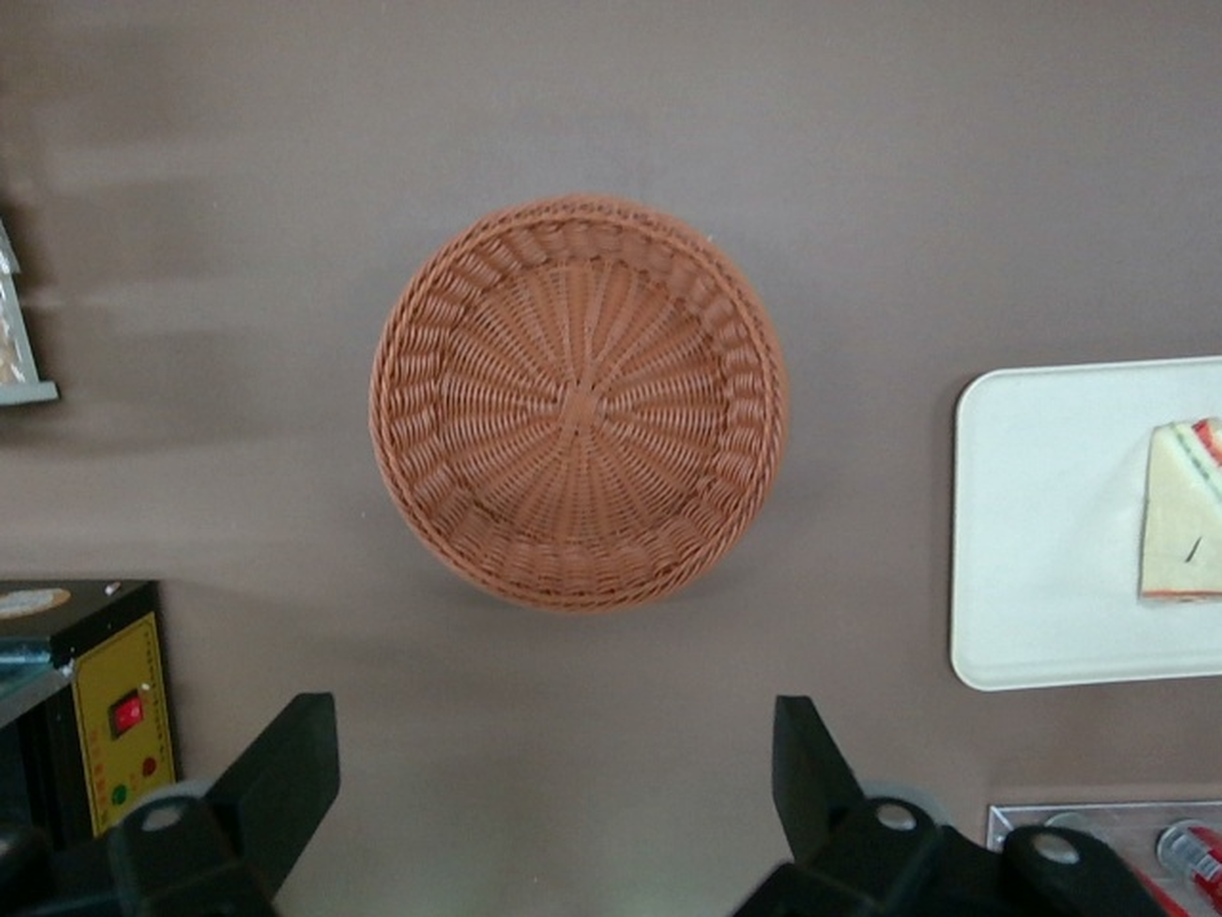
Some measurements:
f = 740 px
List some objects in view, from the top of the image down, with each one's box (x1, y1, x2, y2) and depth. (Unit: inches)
1. brown wicker basket: [370, 195, 787, 611], 22.1 in
2. light gray plastic object: [0, 224, 59, 405], 21.4 in
3. white rectangular tray: [951, 357, 1222, 690], 23.0 in
4. black and yellow machine: [0, 581, 179, 848], 20.3 in
5. clear plastic tray: [985, 800, 1222, 917], 25.3 in

